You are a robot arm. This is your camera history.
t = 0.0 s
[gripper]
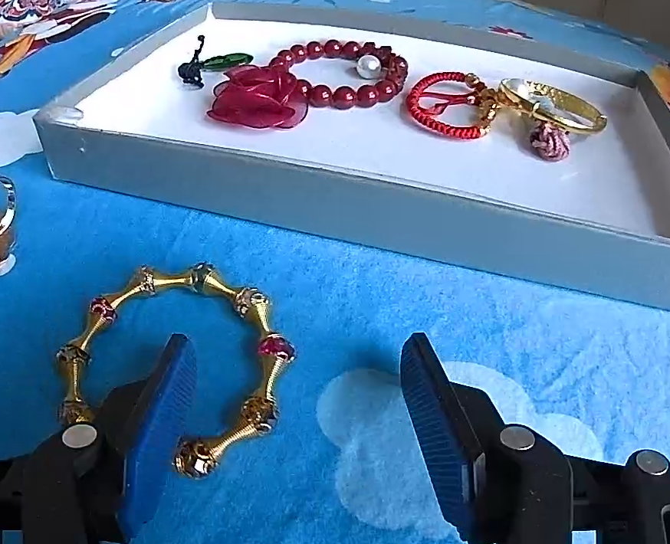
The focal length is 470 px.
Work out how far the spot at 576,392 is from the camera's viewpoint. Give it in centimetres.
12.7 cm
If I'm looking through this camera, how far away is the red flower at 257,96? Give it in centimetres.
20.3 cm
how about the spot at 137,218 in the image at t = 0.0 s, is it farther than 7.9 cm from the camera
Yes
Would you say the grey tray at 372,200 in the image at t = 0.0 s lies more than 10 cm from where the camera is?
Yes
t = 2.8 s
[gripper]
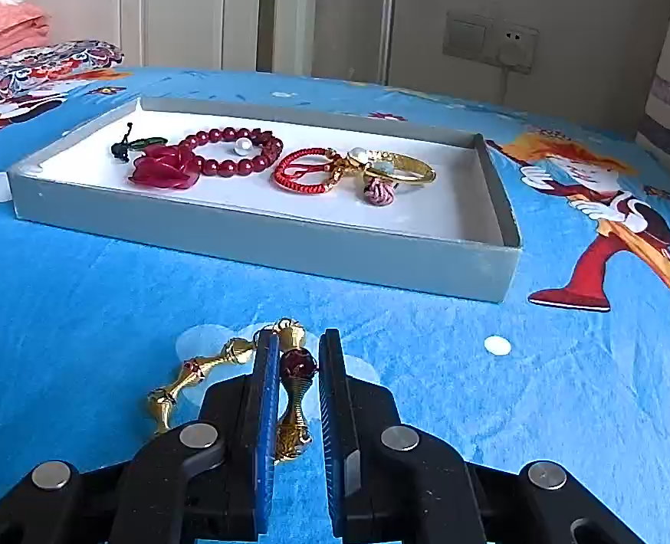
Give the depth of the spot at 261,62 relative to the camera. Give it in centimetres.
91.9 cm
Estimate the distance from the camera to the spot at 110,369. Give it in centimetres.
17.0 cm
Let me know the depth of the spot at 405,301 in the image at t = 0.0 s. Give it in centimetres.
15.1 cm
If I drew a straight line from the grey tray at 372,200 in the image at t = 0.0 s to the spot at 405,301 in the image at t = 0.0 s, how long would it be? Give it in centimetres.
3.4 cm
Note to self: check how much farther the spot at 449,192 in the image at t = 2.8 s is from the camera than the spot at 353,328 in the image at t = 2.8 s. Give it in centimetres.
11.3 cm
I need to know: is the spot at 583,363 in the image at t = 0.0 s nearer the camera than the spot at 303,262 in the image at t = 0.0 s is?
Yes
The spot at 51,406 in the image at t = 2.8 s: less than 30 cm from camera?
Yes
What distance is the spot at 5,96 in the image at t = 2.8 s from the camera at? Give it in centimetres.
64.9 cm
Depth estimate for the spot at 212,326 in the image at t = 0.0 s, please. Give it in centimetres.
14.0 cm
